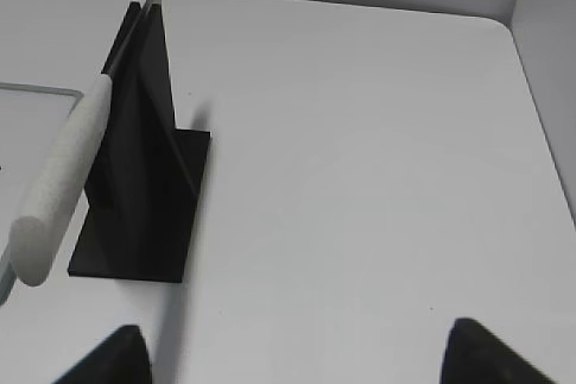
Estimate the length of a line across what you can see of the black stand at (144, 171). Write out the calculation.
True size ≈ 16.8 cm
Edges: (125, 279), (166, 56)
Apparent size = √((166 − 125)² + (279 − 56)²) = 227 px
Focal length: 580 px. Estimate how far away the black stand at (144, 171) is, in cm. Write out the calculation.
Distance from the camera = focal length × true size / apparent size = 580 × 16.8 / 227 = 42.9 cm
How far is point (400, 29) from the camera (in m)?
0.624
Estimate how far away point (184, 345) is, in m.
0.378
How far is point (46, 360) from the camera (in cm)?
36.6
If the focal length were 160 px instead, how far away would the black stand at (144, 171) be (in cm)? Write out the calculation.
Distance from the camera = focal length × true size / apparent size = 160 × 16.8 / 227 = 11.8 cm
